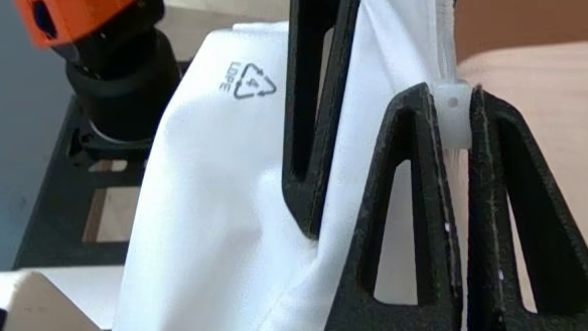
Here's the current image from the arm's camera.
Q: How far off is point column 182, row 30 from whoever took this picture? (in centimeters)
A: About 183.1 cm
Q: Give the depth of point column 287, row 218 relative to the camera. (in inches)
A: About 5.4 in
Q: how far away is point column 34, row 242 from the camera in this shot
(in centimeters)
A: About 57.4 cm
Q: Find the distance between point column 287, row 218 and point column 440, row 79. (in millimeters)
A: About 42 mm
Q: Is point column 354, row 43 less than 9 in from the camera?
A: Yes
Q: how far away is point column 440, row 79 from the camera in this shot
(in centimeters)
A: About 12.6 cm
